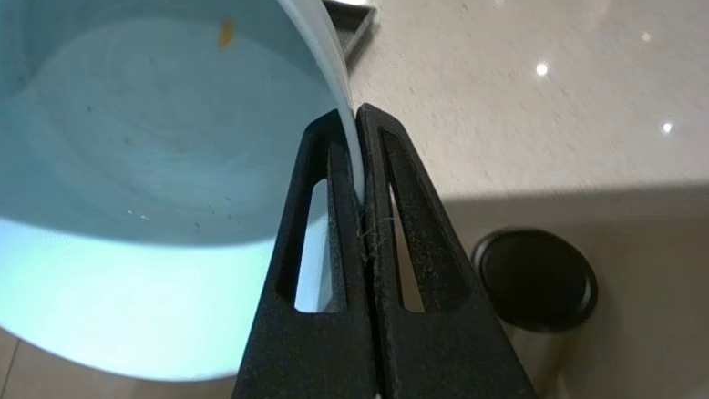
Question: Between the spot at (545, 129) and the spot at (676, 372), what's the distance?
A: 39.6cm
B: 58.7cm
Answer: B

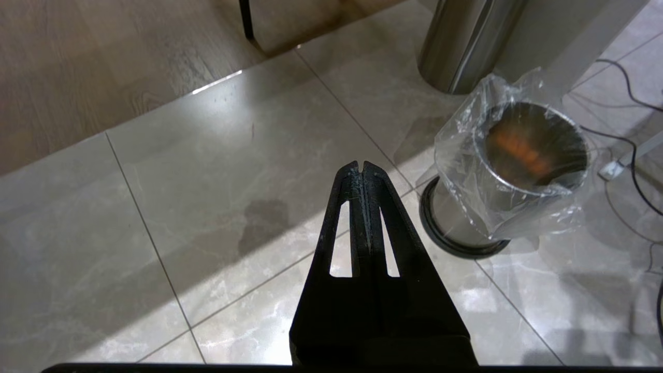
Question: Between the spot at (43, 141) and the spot at (256, 253), what's the distance?
A: 70.5cm
B: 119.7cm
Answer: A

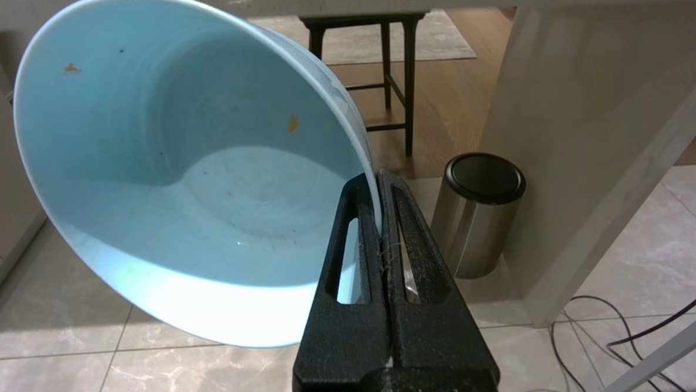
Question: Between the spot at (82, 334) and the spot at (373, 39), what's the distance?
A: 219.3cm
B: 102.8cm
C: 150.1cm
Answer: A

